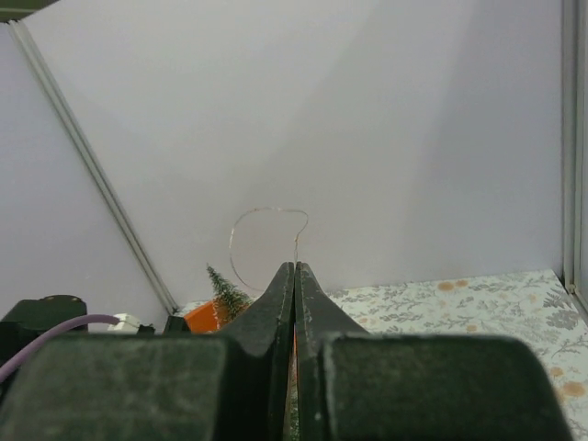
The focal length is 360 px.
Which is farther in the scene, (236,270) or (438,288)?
(236,270)

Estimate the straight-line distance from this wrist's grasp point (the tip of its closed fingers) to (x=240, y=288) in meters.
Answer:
1.055

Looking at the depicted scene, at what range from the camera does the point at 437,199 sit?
2.851 ft

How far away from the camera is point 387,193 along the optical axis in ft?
2.928

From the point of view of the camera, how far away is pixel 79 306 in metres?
0.351

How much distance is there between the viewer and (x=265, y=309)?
9.3 cm

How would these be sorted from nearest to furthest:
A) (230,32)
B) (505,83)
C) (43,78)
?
(505,83) < (230,32) < (43,78)

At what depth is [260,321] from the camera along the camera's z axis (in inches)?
3.34

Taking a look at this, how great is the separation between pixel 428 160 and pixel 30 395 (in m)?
0.878

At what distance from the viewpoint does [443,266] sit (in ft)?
3.122

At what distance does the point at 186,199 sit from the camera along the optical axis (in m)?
1.054

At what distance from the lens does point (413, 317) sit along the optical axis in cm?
87.9

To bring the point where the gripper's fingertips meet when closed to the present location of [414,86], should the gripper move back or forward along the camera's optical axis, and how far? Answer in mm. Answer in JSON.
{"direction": "forward", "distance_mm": 614}

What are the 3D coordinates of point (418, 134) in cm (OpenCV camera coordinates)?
(27.2, -20.2, 80.8)

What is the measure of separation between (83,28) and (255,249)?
721 millimetres

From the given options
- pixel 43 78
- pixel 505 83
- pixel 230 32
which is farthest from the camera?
pixel 43 78

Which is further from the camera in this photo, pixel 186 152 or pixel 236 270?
pixel 236 270

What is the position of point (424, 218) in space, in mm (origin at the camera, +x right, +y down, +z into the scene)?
(317, -16, 900)

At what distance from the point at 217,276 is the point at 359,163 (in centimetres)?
47.6

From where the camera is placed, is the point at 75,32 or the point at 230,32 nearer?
the point at 230,32

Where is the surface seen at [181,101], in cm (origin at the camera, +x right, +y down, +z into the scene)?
(-29.6, -31.3, 91.2)

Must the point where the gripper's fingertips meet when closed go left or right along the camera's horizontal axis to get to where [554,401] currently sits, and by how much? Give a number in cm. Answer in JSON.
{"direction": "right", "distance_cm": 2.4}

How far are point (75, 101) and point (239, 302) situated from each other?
32.97 inches

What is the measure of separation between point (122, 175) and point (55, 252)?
281 mm

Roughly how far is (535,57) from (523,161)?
209 mm

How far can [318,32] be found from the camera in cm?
76.0

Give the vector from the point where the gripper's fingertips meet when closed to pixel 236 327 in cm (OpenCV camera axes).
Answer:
(-1.2, 0.4, -6.8)
